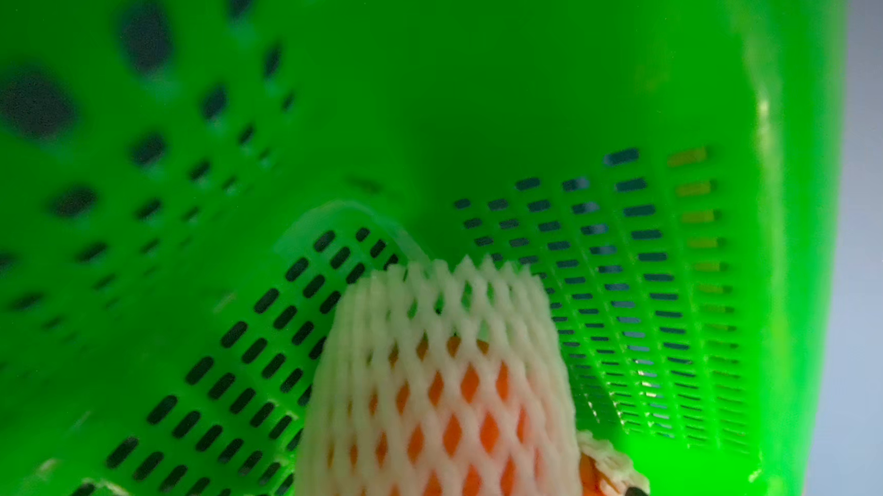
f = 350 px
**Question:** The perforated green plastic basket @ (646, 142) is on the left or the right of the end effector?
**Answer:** right

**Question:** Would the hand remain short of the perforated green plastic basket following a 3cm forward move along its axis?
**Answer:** nope

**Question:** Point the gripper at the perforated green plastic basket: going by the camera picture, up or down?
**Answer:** up

